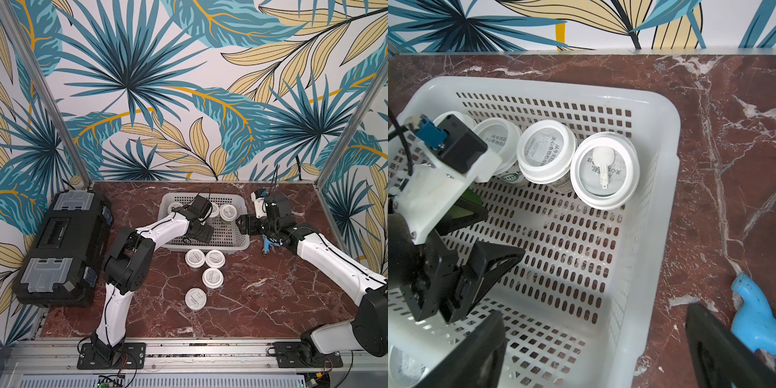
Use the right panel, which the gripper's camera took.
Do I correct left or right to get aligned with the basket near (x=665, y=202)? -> Right
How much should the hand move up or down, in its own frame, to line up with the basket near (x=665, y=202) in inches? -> 0.1 in up
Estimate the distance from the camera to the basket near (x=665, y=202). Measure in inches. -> 6.8 in
